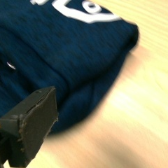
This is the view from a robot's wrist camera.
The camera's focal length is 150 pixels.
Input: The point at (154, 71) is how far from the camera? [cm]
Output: 18 cm.
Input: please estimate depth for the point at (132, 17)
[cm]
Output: 24 cm.
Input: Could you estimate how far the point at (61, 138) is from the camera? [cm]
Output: 15 cm.
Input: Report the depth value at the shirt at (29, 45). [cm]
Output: 17 cm.
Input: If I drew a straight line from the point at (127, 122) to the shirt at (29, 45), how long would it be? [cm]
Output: 13 cm.
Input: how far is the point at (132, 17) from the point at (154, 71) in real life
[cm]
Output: 11 cm.
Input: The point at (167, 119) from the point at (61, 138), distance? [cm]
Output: 11 cm.
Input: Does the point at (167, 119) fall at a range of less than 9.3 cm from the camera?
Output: No.
